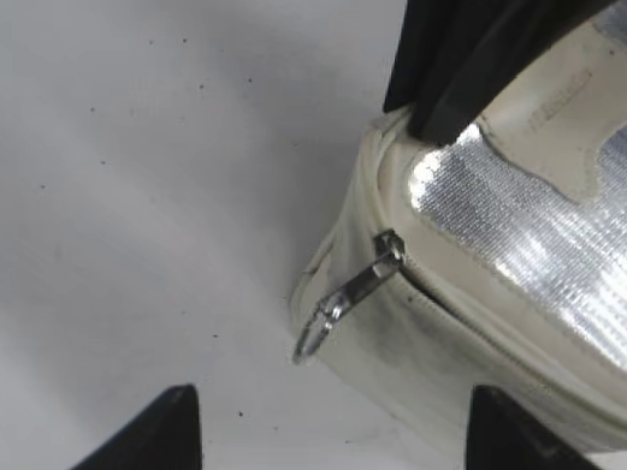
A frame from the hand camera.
How far are the tips of the gripper jaws from the bag at column 521, row 257?
Answer:
0.096 m
